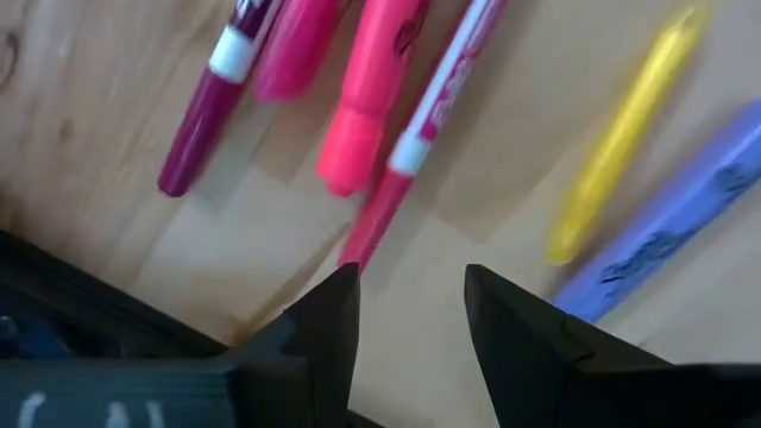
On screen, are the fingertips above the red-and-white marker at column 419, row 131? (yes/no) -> No.
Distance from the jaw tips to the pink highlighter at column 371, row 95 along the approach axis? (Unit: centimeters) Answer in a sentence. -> Looking down the gripper's axis, the fingertips are behind the pink highlighter at column 371, row 95 by 2.1 cm.
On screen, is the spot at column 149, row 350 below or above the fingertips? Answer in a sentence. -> The spot at column 149, row 350 appears below the fingertips in the picture.
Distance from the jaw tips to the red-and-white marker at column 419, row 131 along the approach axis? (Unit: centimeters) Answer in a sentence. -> Looking down the gripper's axis, the fingertips are behind the red-and-white marker at column 419, row 131 by 2.7 cm.
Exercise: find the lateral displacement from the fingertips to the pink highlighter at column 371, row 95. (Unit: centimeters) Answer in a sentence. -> The arm's lateral step to align the jaws with the pink highlighter at column 371, row 95 is 1.4 cm left.
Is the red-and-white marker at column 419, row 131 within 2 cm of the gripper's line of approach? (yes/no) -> no
